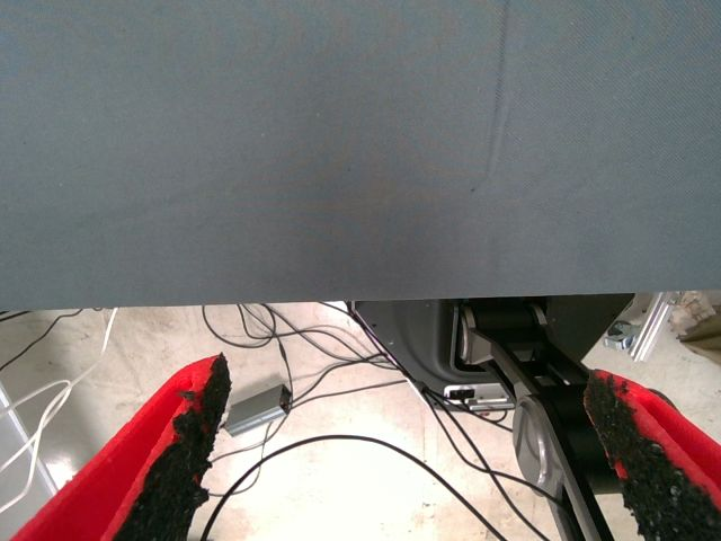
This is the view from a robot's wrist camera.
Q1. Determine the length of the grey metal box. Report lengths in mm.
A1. about 221 mm

